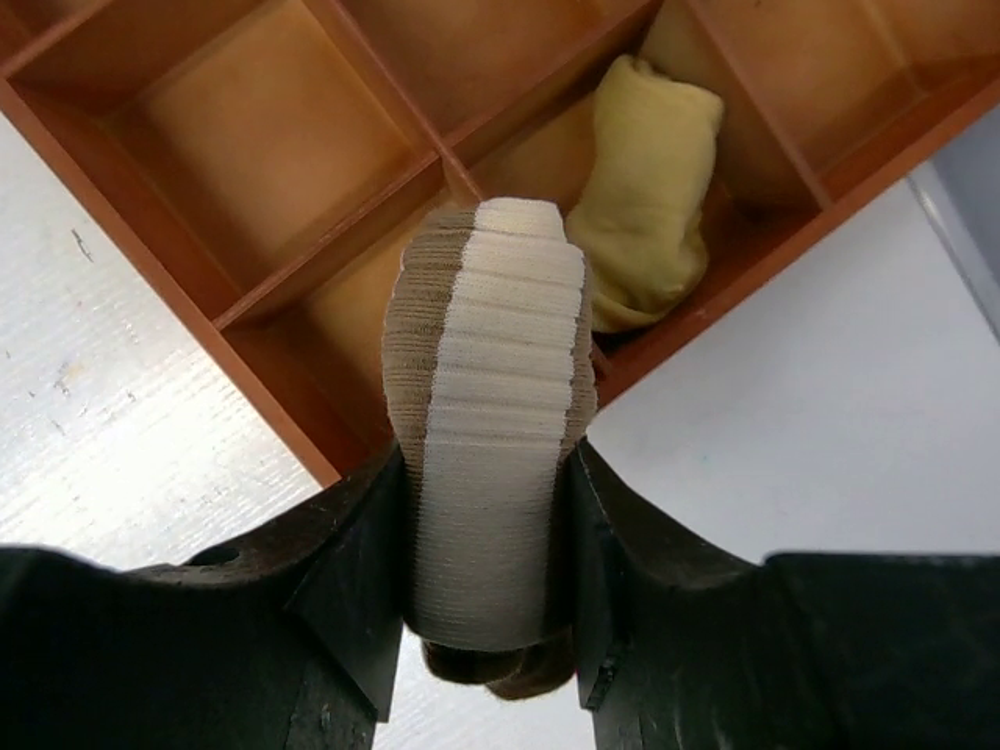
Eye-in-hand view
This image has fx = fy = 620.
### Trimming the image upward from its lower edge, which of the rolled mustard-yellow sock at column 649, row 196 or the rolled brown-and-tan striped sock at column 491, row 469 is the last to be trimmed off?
The rolled mustard-yellow sock.

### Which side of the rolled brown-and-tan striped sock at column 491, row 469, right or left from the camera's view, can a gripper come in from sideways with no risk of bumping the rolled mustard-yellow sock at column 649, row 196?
Left.

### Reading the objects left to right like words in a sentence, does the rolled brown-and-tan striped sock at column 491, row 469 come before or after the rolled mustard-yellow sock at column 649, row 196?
Before.

